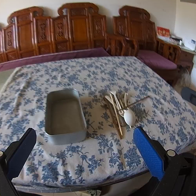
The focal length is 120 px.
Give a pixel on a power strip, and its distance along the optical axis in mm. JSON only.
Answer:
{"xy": [93, 192], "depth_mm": 568}

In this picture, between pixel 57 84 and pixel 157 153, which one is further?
pixel 57 84

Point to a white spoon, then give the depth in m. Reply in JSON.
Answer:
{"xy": [129, 117], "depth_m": 0.389}

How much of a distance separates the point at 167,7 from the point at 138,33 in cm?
86.4

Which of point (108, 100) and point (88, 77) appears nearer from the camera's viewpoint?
point (108, 100)

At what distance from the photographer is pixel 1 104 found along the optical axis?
0.432 m

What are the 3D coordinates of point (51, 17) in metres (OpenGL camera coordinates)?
(-0.544, 0.993, -1.147)

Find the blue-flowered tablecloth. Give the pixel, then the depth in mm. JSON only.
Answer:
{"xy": [65, 78], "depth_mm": 625}

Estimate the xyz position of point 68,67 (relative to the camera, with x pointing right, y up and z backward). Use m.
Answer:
(-0.188, 0.193, -0.734)

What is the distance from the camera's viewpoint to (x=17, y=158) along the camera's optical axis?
2.63 inches

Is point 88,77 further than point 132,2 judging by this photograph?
No

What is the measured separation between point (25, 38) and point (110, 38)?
105.0 centimetres

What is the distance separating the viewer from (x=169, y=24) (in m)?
1.507

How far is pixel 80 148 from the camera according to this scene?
32.4 cm

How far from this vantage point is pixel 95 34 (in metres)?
1.367

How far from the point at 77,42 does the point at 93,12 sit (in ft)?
1.516

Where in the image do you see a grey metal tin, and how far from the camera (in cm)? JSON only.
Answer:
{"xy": [65, 116], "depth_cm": 41.6}

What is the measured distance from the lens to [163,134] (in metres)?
0.367

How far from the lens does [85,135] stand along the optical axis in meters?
0.335

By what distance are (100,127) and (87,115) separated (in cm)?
7.1

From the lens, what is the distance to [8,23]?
99.9 cm
